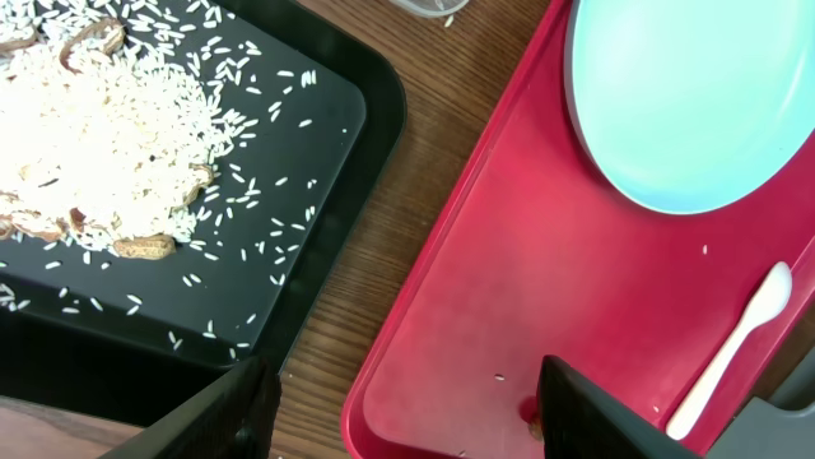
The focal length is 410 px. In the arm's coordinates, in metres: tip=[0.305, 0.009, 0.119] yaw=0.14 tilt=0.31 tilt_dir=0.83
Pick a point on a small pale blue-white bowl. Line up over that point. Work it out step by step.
Small pale blue-white bowl: pixel (692, 69)
Going straight down, the gripper lands at: (352, 248)
Offset right in the picture ≈ 0.204 m
Offset up in the picture ≈ 0.088 m
Picture right, in the arm's axes = (cos(yaw), sin(yaw)) = (cos(0.14), sin(0.14)) = (0.990, 0.140)
Picture up, in the arm's axes = (-sin(yaw), cos(yaw)) = (-0.140, 0.990)
Move = offset right × picture right + offset up × picture up = 0.204 × (0.990, 0.140) + 0.088 × (-0.140, 0.990) = (0.190, 0.116) m
New position = tip + move = (0.305, 0.009) + (0.190, 0.116) = (0.495, 0.125) m
Distance to move = √(0.190² + 0.116²) = 0.223 m
Lined up before the move (within 0.02 m)? 0.223 ≥ 0.02, so no
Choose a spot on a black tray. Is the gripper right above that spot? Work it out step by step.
Black tray: pixel (78, 369)
Going straight down, the gripper lands at: (352, 248)
Offset right in the picture ≈ -0.123 m
Offset up in the picture ≈ -0.051 m
Picture right, in the arm's axes = (cos(yaw), sin(yaw)) = (cos(0.14), sin(0.14)) = (0.990, 0.140)
Picture up, in the arm's axes = (-sin(yaw), cos(yaw)) = (-0.140, 0.990)
Move = offset right × picture right + offset up × picture up = -0.123 × (0.990, 0.140) + (-0.051) × (-0.140, 0.990) = (-0.115, -0.068) m
New position = tip + move = (0.305, 0.009) + (-0.115, -0.068) = (0.190, -0.059) m
Distance to move = √((-0.115)² + (-0.068)²) = 0.134 m
Lined up (within 0.02 m)? 0.134 ≥ 0.02, so no
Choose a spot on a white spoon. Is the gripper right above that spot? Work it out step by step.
White spoon: pixel (768, 301)
Going straight down, the gripper lands at: (352, 248)
Offset right in the picture ≈ 0.312 m
Offset up in the picture ≈ -0.071 m
Picture right, in the arm's axes = (cos(yaw), sin(yaw)) = (cos(0.14), sin(0.14)) = (0.990, 0.140)
Picture up, in the arm's axes = (-sin(yaw), cos(yaw)) = (-0.140, 0.990)
Move = offset right × picture right + offset up × picture up = 0.312 × (0.990, 0.140) + (-0.071) × (-0.140, 0.990) = (0.319, -0.027) m
New position = tip + move = (0.305, 0.009) + (0.319, -0.027) = (0.624, -0.018) m
Distance to move = √(0.319² + (-0.027)²) = 0.320 m
Lined up (within 0.02 m)? 0.320 ≥ 0.02, so no
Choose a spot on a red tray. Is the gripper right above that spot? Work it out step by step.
Red tray: pixel (558, 272)
Going straight down, the gripper lands at: (352, 248)
Offset right in the picture ≈ 0.132 m
Offset up in the picture ≈ -0.034 m
Picture right, in the arm's axes = (cos(yaw), sin(yaw)) = (cos(0.14), sin(0.14)) = (0.990, 0.140)
Picture up, in the arm's axes = (-sin(yaw), cos(yaw)) = (-0.140, 0.990)
Move = offset right × picture right + offset up × picture up = 0.132 × (0.990, 0.140) + (-0.034) × (-0.140, 0.990) = (0.135, -0.015) m
New position = tip + move = (0.305, 0.009) + (0.135, -0.015) = (0.440, -0.006) m
Distance to move = √(0.135² + (-0.015)²) = 0.136 m
Lined up (within 0.02 m)? 0.136 ≥ 0.02, so no
